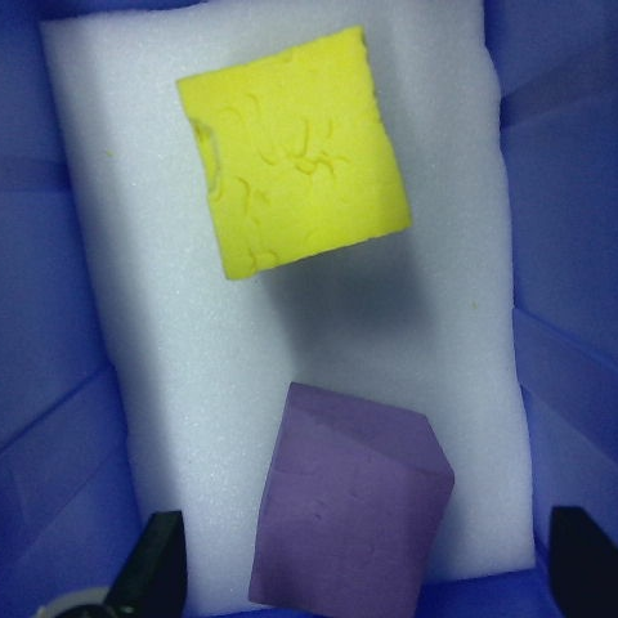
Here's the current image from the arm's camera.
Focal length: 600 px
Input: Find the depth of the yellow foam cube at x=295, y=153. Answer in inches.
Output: around 6.8 in
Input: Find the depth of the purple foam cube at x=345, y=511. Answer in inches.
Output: around 7.8 in
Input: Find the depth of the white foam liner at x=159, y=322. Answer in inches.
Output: around 9.6 in
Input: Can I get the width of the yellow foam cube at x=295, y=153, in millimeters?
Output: around 54 mm
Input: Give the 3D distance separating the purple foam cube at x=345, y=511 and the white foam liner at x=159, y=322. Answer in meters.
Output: around 0.107 m
